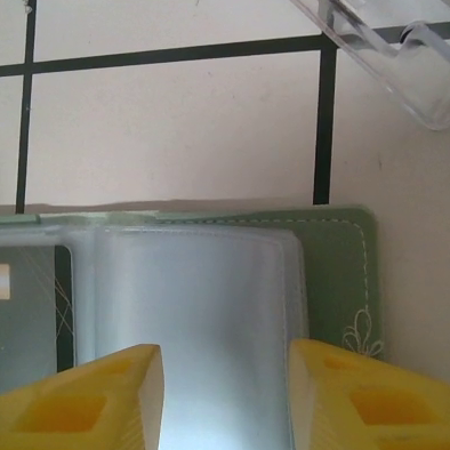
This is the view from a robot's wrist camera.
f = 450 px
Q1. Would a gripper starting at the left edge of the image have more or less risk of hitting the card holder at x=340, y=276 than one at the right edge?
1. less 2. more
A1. 1. less

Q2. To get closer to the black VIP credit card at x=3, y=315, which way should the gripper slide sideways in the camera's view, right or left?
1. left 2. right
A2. 1. left

